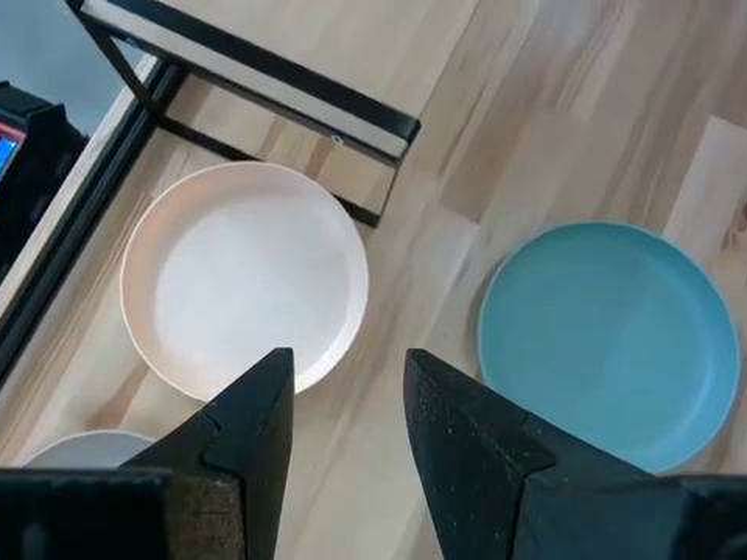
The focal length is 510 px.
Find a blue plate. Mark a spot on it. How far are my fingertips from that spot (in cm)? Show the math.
Where the fingertips would meet: pixel (356, 372), depth ≈ 11.0 cm
Blue plate: pixel (609, 339), depth ≈ 38.2 cm
Forward = object depth − fingertip depth = 38.2 − 11.0 = 27.2 cm
Right of the fingertips ≈ 21.8 cm
Down from the fingertips ≈ 2.3 cm
Straight-line distance = √(forward² + right² + down²) = √(27.2² + 21.8² + 2.3²) = 34.9 cm
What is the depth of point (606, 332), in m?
0.383
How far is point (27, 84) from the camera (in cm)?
136.9
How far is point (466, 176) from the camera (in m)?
0.411
